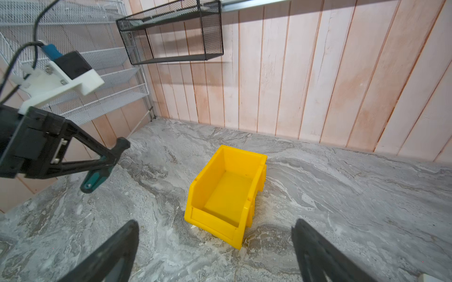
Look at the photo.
Not the length, the width: how wide is the yellow bin? 125 millimetres
How long is the yellow bin at its longest point? 184 millimetres
depth from camera for the yellow bin 407 millimetres
